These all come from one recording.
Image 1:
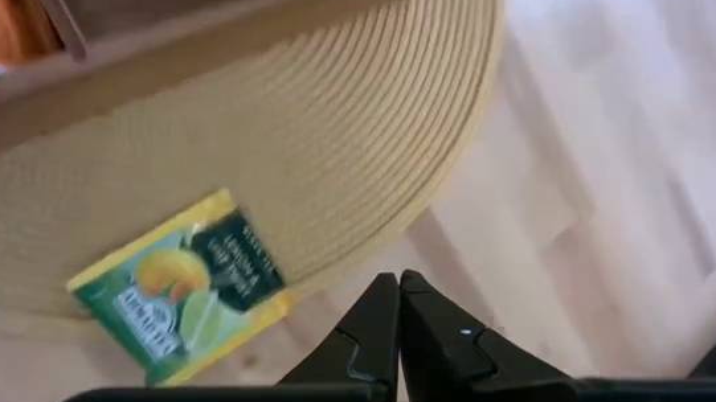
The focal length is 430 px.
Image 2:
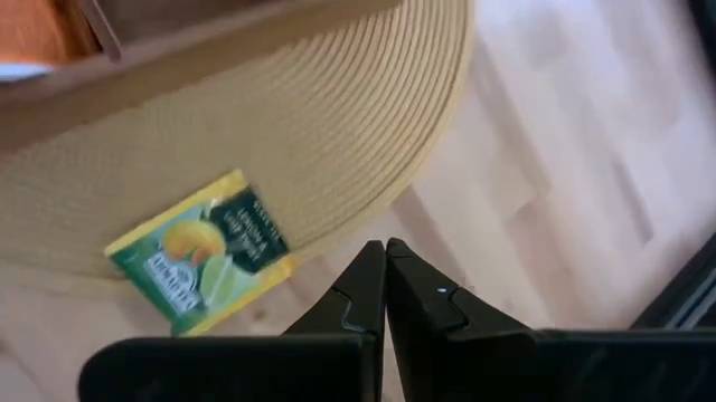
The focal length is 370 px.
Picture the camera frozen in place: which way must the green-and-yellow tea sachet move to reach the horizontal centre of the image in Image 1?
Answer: right
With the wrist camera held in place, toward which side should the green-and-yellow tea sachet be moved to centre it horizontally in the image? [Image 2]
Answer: right
